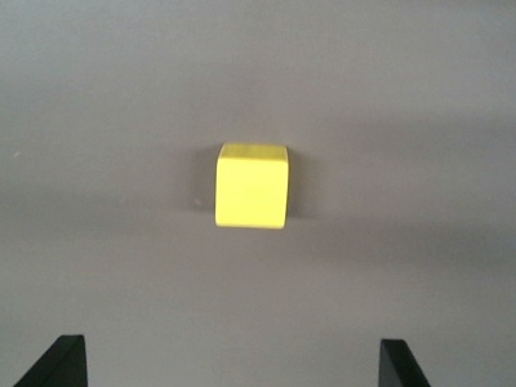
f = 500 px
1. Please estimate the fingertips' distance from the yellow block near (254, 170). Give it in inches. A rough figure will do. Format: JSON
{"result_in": 7}
